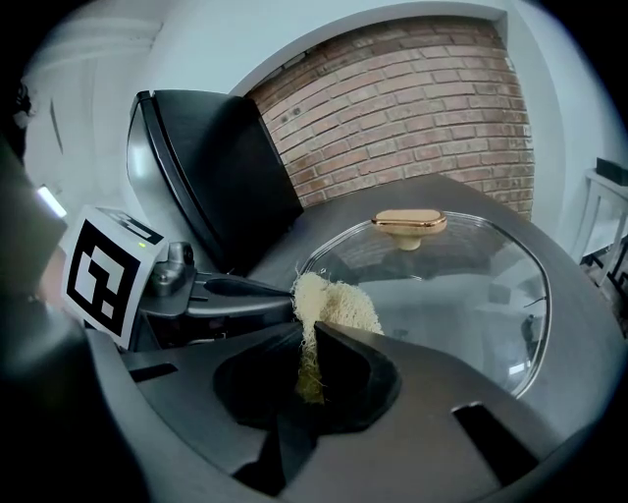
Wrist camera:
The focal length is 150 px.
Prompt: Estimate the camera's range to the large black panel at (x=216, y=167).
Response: Approx. 27.2 centimeters.

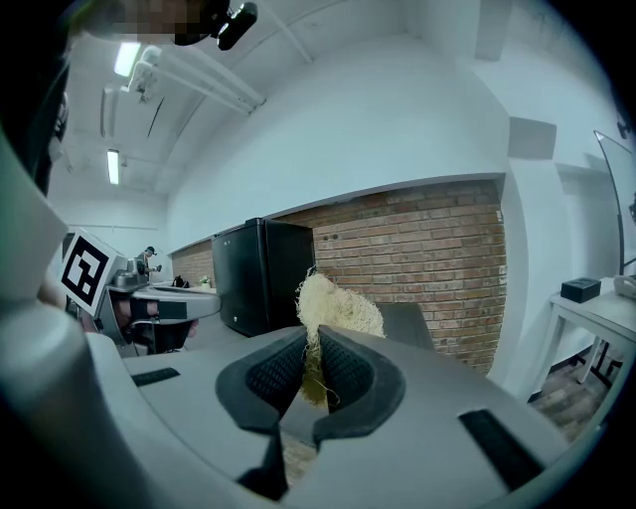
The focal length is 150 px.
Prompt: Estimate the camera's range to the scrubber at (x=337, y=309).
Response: Approx. 11.3 centimeters.

